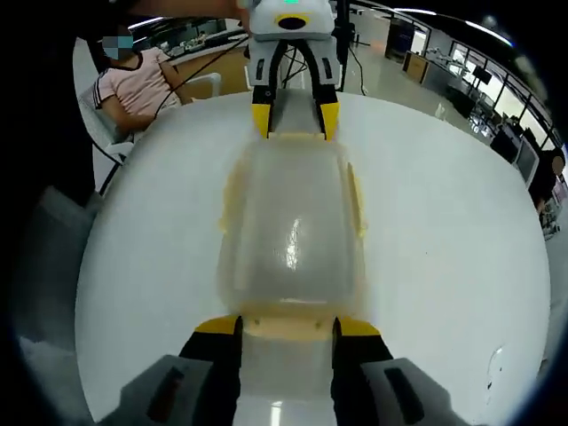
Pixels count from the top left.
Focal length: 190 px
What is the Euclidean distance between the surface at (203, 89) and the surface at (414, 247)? Around 102 cm, point to point.
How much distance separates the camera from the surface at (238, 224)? 15 cm, roughly.
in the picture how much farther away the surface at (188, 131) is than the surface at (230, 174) Estimated 5 cm.
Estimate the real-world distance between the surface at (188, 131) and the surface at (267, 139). That's roughly 14 cm.
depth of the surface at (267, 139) 19 cm.
